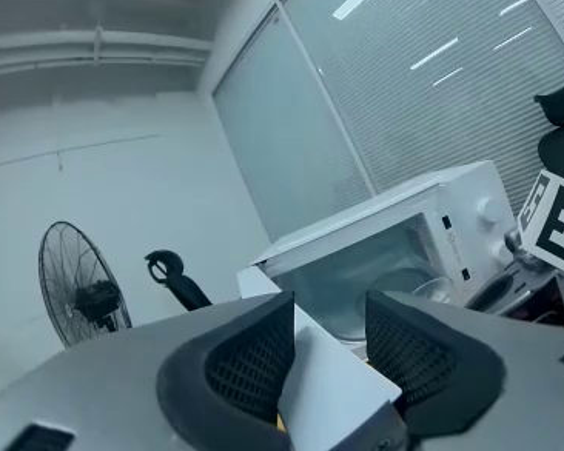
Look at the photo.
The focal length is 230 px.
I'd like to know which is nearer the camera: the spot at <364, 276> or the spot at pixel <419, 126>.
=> The spot at <364, 276>.
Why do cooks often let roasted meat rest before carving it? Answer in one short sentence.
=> Resting helps the meat keep its juices when it is cut.
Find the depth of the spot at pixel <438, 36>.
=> 0.614 m.
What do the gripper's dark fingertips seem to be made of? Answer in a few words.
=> Flexible black rubber or plastic
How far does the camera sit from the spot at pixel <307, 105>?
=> 1.220 m.
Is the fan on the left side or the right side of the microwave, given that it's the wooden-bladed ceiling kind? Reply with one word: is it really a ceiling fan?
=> No
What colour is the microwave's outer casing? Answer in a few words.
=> White
